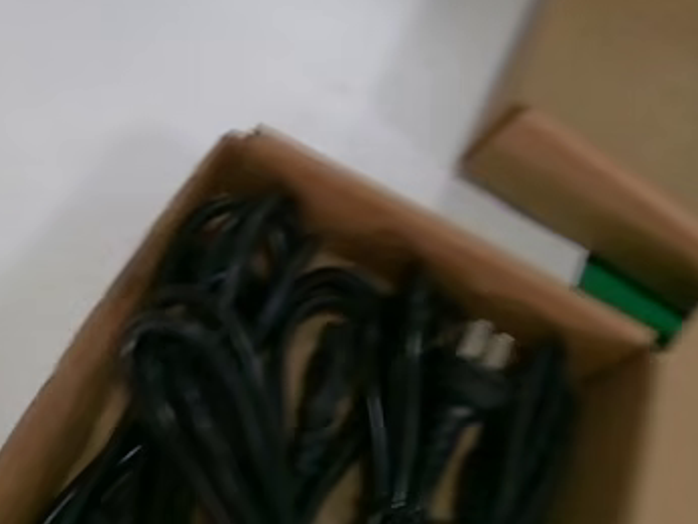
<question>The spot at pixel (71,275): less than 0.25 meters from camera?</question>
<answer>Nope.</answer>
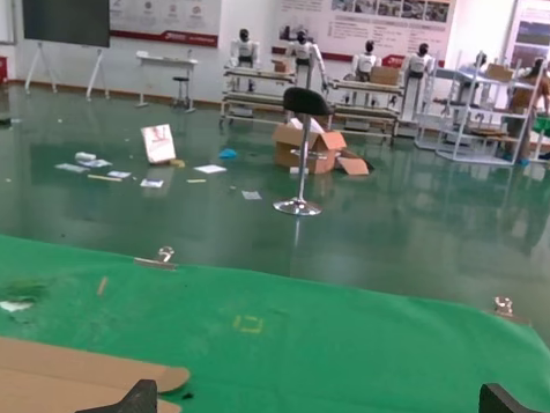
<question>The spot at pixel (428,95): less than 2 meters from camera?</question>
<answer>Nope.</answer>
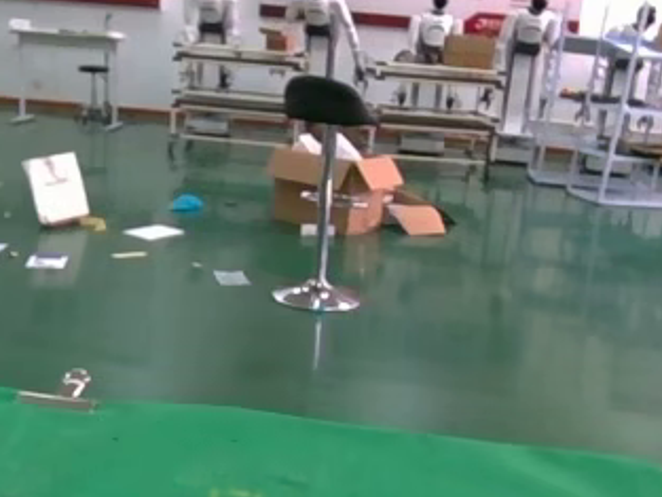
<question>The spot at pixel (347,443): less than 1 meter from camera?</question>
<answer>Yep.</answer>
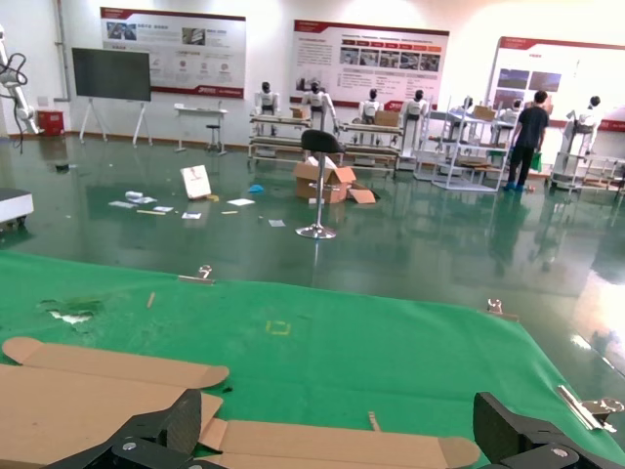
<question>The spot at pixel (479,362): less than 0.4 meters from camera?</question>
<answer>Nope.</answer>
